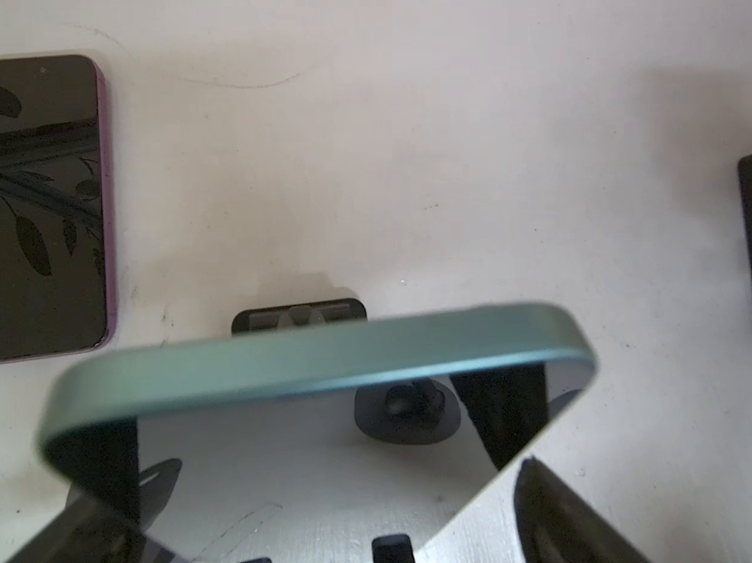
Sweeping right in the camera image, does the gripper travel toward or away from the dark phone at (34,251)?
away from

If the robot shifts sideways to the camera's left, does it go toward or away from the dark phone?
toward

